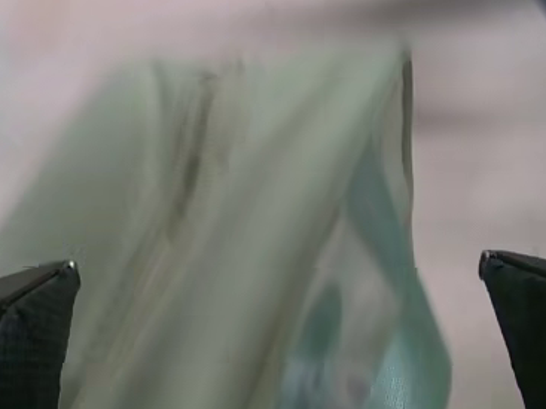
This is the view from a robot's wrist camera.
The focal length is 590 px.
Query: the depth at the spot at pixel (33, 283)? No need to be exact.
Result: ~8 cm
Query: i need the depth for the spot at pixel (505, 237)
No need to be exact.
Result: ~26 cm
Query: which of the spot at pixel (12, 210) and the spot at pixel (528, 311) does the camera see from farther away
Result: the spot at pixel (12, 210)
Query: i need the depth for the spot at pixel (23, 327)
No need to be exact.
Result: ~7 cm
